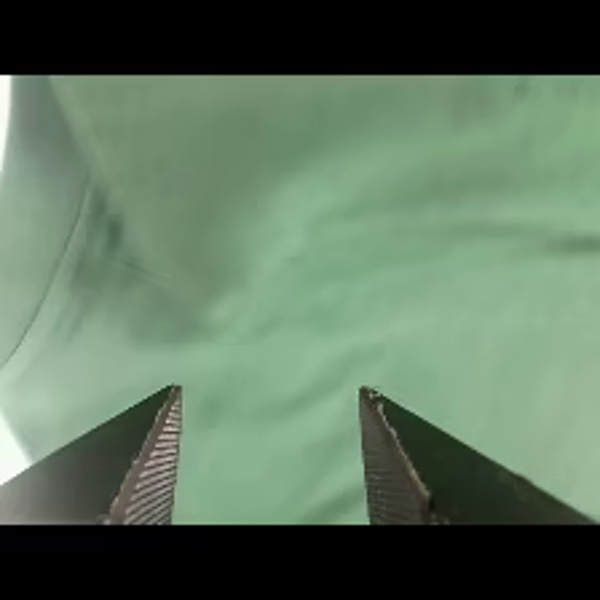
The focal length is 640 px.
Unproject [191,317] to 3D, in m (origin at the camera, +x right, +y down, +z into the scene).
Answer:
(-0.030, 0.002, 0.218)

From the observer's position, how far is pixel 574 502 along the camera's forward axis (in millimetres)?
339

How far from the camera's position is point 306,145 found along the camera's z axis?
0.197 meters

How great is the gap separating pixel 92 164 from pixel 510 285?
0.528 feet

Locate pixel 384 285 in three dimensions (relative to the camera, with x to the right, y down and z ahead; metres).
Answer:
(0.038, -0.009, 0.233)

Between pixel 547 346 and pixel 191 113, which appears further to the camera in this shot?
pixel 547 346

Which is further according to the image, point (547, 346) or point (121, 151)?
point (547, 346)

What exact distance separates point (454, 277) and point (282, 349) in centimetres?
6.9

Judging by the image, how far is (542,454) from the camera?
0.310 m

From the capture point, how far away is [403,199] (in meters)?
0.217

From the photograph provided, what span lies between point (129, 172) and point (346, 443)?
0.146 m

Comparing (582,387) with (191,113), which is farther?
(582,387)

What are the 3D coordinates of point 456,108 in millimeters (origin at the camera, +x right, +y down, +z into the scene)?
(56, -64, 205)

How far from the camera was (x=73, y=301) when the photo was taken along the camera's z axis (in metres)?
0.203

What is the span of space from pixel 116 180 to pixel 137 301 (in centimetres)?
4.1

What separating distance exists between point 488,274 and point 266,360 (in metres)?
0.090

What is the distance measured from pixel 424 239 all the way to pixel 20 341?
140 millimetres

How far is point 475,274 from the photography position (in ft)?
0.795

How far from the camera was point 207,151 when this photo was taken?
19.0cm

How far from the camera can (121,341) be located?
0.215m

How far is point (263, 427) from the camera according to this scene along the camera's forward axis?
0.252 meters
